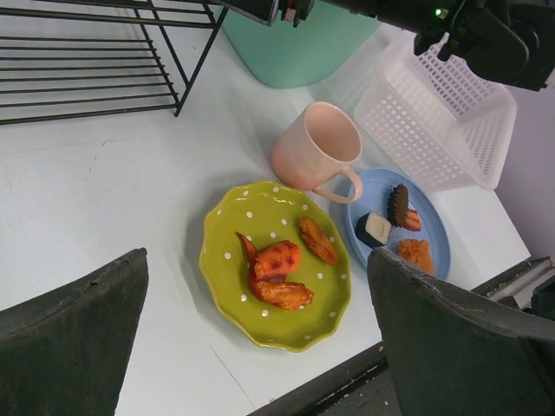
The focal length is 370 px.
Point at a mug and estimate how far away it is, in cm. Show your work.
Position in the image: (308, 147)
Edges: (311, 191), (338, 107)
Span in the image = sqrt((338 - 311)^2 + (191 - 107)^2) = 88 px
Actual span ≈ 11.1 cm
Distance from the camera = focal length * actual span / span in the image = 370 * 11.1 / 88 = 46.7 cm
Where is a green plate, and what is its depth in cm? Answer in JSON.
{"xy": [225, 287], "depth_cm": 38.6}
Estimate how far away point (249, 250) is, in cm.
41.0
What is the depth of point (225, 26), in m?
0.559
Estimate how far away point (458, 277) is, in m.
0.594
